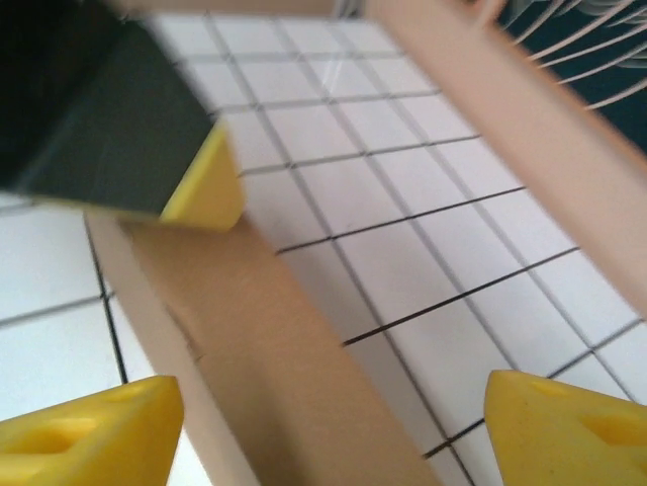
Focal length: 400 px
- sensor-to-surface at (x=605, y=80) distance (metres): 0.429
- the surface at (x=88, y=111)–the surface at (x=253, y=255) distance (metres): 0.077
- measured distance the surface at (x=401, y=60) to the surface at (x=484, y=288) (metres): 0.416
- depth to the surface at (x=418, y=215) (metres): 0.440
